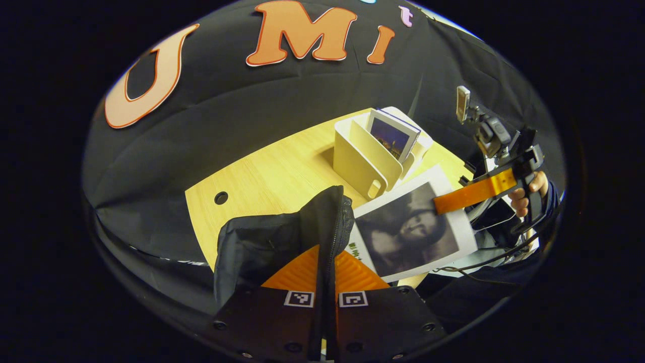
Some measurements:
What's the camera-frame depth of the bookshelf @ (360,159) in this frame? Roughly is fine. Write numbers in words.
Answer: Forty-two centimetres.
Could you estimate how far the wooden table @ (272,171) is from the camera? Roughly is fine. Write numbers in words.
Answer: Fifty-seven centimetres.
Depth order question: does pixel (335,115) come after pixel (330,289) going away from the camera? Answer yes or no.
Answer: Yes.
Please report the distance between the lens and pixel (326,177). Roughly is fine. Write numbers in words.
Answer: Fifty-six centimetres.
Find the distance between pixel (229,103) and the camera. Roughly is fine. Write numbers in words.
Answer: Thirty-six centimetres.
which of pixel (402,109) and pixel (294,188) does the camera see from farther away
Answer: Pixel (402,109).
